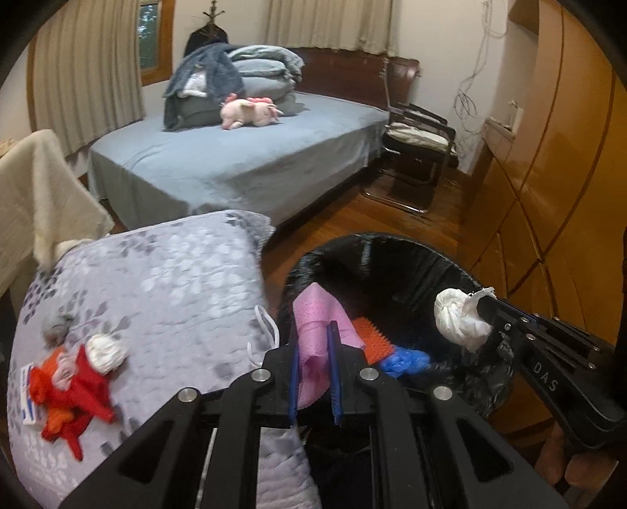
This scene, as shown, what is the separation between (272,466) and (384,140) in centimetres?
147.4

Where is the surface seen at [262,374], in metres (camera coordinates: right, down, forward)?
(-0.017, 0.037, 0.075)

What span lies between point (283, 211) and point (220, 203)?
1.176 feet

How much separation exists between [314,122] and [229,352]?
126.7 cm

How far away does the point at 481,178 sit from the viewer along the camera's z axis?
1.222 metres

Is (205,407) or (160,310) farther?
(160,310)

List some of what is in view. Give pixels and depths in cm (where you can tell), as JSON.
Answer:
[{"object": "grey wad", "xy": [57, 327]}, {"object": "white ball", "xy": [105, 351]}, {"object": "blue-sheeted bed", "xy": [234, 165], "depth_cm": 69.2}, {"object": "grey leaf-patterned quilt", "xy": [165, 281], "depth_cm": 32.2}]

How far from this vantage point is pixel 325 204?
1.363 metres

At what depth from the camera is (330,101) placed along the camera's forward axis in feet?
5.451

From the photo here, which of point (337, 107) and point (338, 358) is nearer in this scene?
point (338, 358)

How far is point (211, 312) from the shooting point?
29.7 cm

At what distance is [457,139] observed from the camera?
5.478ft

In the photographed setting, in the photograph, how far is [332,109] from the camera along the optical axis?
1.459 metres

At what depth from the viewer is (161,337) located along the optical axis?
0.861ft

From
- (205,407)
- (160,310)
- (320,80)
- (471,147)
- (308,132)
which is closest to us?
(205,407)

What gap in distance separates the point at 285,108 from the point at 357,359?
59.08 inches

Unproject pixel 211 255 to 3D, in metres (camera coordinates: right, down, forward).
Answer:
(-0.164, -0.018, 0.363)

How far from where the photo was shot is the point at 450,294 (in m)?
0.179
